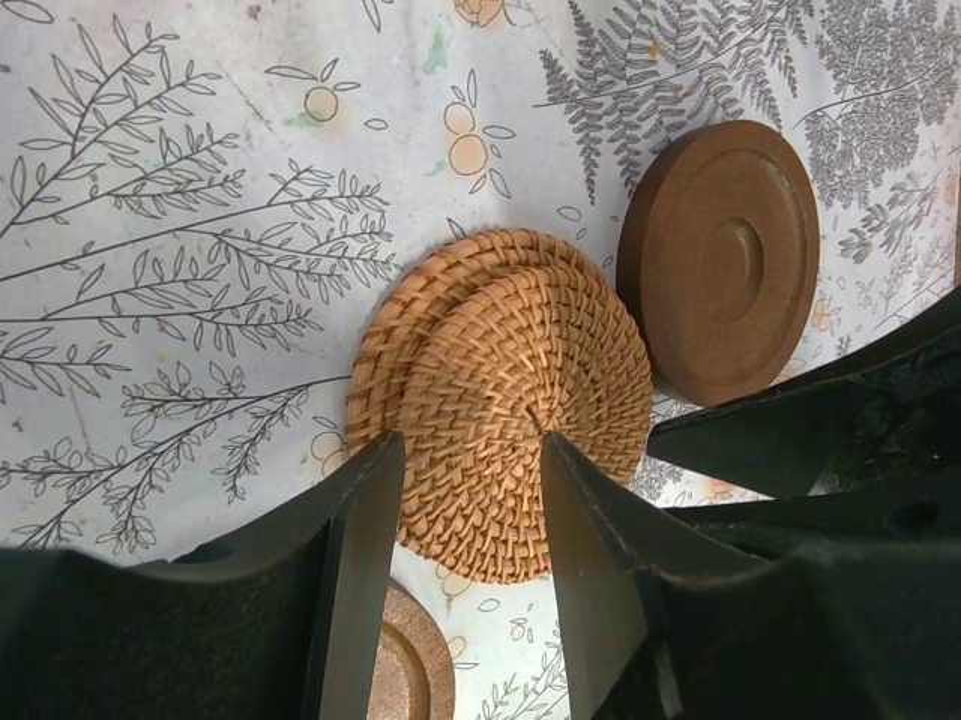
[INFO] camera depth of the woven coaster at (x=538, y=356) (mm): 174
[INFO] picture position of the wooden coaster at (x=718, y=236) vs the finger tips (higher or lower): higher
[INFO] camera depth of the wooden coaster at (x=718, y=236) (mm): 221
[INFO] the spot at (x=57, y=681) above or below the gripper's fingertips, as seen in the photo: below
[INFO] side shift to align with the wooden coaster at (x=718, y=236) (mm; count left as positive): -93
